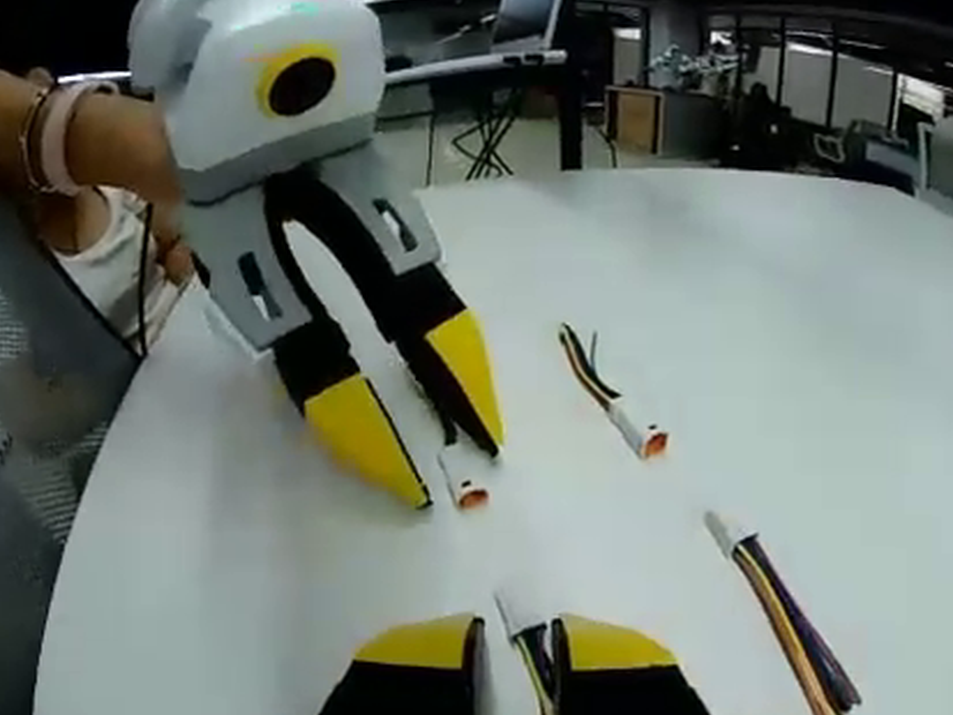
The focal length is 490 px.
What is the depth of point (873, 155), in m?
2.94
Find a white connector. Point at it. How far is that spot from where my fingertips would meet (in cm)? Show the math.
Where the fingertips would meet: at (545, 601), depth ≈ 12.8 cm
White connector: at (644, 439), depth ≈ 17.1 cm
Ahead = object depth − fingertip depth = 17.1 − 12.8 = 4.3 cm
Right of the fingertips ≈ 3.9 cm
Down from the fingertips ≈ -4.2 cm
Total distance = √(ahead² + right² + down²) = √(4.3² + 3.9² + (-4.2)²) = 7.2 cm
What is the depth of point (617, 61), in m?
4.30
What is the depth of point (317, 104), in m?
0.12
